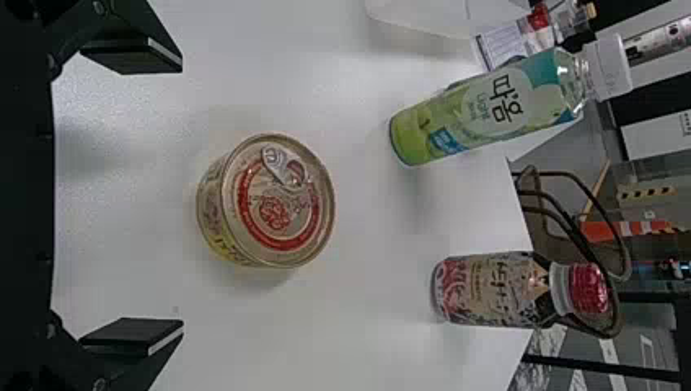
(1) Give the pixel coordinates of the round can.
Solution: (276, 201)
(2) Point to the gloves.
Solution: not visible
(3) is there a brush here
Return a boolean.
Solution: false
